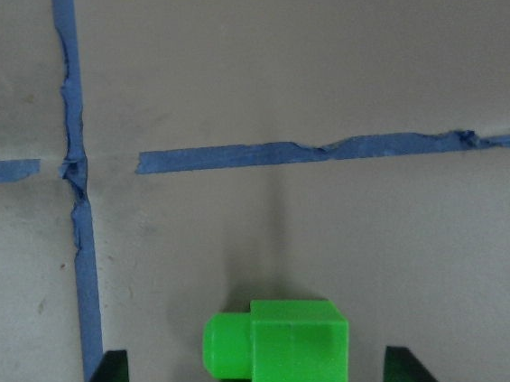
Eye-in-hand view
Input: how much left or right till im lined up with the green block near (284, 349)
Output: Right: 1.2 cm.
